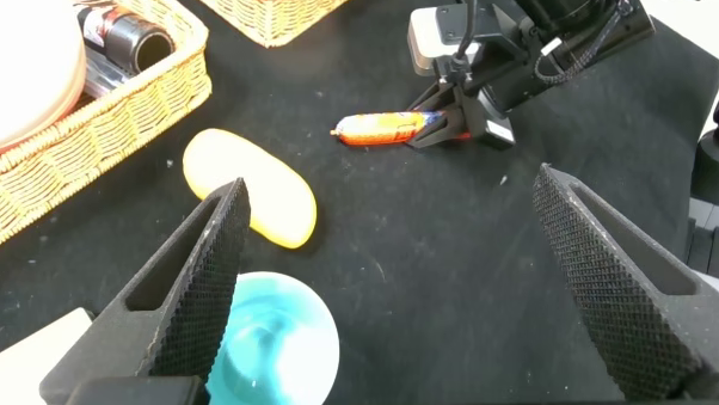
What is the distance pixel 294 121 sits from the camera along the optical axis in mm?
370

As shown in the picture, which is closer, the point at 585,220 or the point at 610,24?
the point at 585,220

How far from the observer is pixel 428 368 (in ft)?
0.967

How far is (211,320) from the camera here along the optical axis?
89mm

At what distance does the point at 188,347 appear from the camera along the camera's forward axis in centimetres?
7.7

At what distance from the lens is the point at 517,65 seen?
307 mm

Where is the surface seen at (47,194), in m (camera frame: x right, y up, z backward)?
(-0.223, 0.006, -0.274)

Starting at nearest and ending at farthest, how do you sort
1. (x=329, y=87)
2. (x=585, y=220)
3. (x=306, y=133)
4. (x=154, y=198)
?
(x=585, y=220) < (x=154, y=198) < (x=306, y=133) < (x=329, y=87)

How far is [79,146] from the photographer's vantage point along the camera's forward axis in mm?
271

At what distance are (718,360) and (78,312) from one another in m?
0.299

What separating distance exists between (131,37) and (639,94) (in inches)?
23.44

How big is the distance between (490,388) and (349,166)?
219 mm

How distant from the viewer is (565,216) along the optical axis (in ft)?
0.348

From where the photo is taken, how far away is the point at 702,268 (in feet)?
1.447

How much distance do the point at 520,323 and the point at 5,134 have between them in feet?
1.271

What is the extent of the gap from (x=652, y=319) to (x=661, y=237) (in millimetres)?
429

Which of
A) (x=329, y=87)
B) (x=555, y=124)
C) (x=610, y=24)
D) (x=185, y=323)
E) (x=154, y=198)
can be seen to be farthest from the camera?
(x=555, y=124)

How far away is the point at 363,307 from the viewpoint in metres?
0.304

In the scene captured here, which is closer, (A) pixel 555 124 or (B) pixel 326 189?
(B) pixel 326 189

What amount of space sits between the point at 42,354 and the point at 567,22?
1.330ft

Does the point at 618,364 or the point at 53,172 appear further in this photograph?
the point at 53,172

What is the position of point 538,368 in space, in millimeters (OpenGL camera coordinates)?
(146, -136, -315)

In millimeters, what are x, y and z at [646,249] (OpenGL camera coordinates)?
(66, -11, -88)
